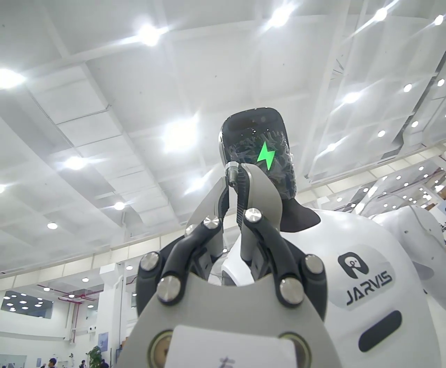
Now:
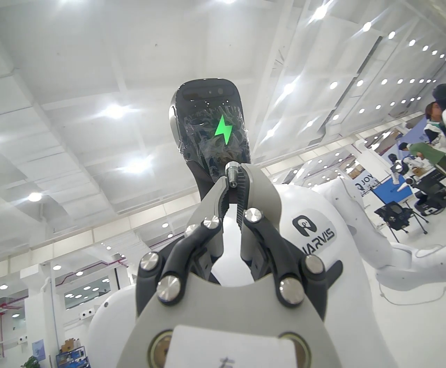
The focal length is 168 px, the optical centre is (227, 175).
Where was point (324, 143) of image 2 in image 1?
[403, 155]
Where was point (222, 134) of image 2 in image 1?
[264, 160]
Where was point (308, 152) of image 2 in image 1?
[382, 166]
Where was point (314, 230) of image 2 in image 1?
[365, 271]
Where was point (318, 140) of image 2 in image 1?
[395, 153]
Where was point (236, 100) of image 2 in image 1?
[279, 125]
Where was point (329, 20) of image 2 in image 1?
[392, 20]
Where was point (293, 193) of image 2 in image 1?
[345, 224]
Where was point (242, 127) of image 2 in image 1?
[286, 152]
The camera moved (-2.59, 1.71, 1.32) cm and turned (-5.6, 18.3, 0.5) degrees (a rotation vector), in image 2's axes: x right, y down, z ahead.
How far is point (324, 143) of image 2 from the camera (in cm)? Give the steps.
In image 1: (403, 155)
Lens distortion: too large to triangulate
Depth ≈ 588.3 cm
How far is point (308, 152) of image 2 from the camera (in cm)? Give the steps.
In image 1: (382, 166)
Lens distortion: small
With the camera's turn undone = (382, 166) rotated by (5.6, -18.3, -0.5) degrees = (304, 152)
Disparity in x = 304 − 308 = -4 px, too small to triangulate
Depth ≈ 565.6 cm
